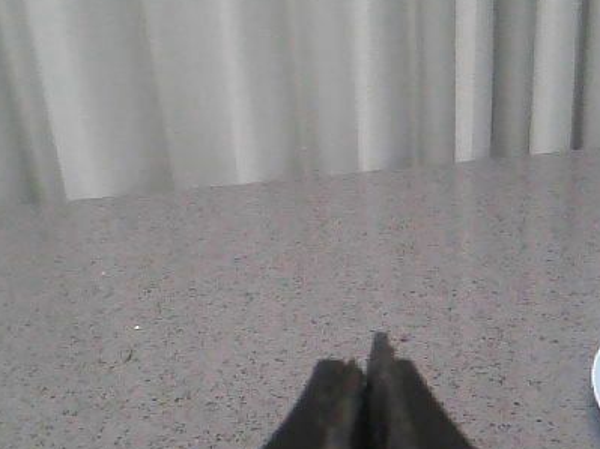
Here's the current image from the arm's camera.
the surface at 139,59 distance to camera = 767 millimetres
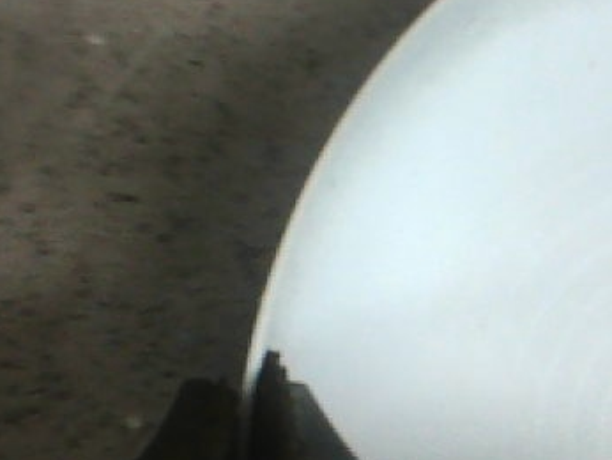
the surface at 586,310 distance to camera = 178 millimetres
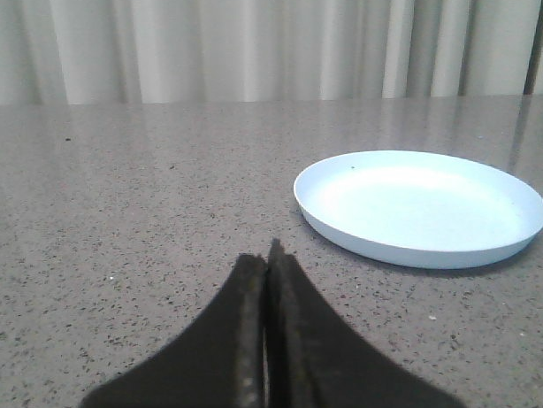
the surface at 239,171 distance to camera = 447 millimetres
